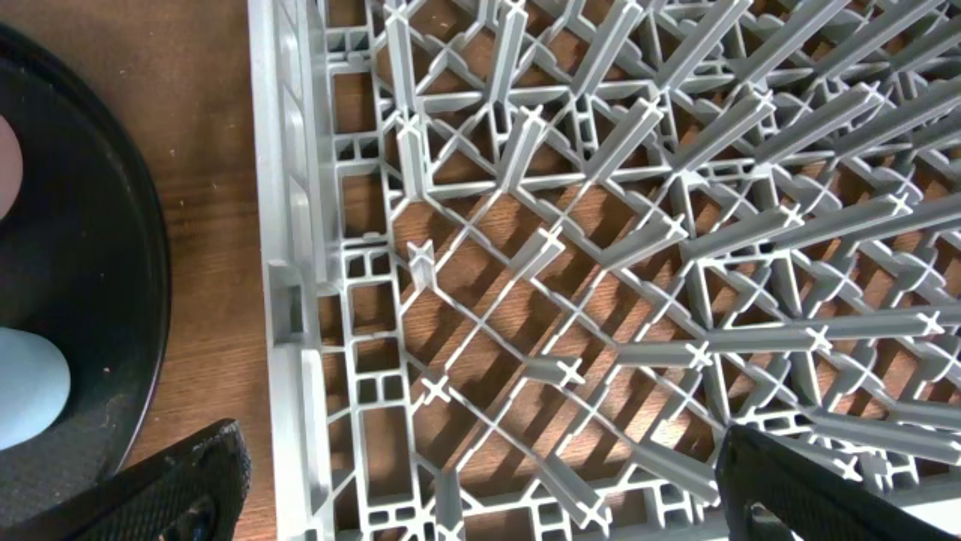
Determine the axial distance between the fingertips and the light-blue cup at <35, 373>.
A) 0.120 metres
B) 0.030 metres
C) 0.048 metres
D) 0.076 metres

A

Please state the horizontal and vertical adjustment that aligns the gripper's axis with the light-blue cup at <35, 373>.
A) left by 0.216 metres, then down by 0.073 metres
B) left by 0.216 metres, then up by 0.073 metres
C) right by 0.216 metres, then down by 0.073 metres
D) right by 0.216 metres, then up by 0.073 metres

A

